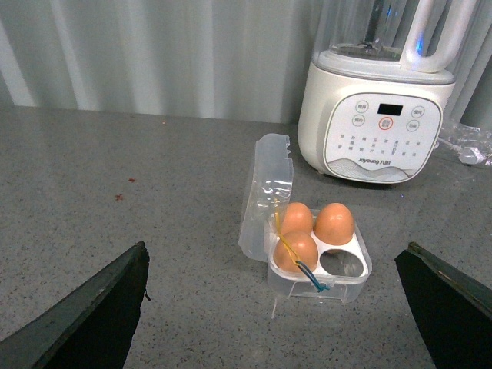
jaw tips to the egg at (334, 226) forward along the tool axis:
0.176 metres
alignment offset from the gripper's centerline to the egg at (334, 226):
right: 0.082 metres / down: 0.121 metres
